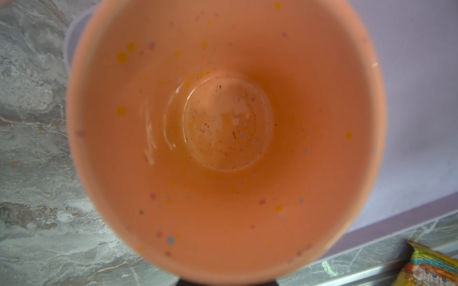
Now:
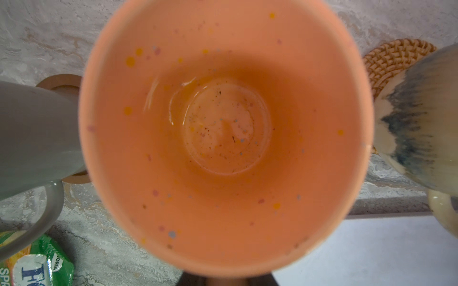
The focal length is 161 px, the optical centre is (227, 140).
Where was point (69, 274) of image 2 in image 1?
out of view
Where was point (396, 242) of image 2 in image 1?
out of view
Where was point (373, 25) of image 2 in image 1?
out of view
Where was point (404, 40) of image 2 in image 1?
out of view
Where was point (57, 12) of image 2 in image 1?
out of view
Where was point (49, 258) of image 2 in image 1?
out of view
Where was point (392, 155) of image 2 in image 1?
out of view
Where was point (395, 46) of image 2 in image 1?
out of view
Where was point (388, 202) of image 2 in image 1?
out of view
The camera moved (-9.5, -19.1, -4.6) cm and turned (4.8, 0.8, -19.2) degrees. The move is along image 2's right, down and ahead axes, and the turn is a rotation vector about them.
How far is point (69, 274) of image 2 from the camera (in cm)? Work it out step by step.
In image 1: out of view, so can't triangulate
Depth by eye ≈ 19.1 cm
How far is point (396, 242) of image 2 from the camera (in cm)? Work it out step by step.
In image 1: out of view, so can't triangulate
Depth by eye ≈ 17.9 cm
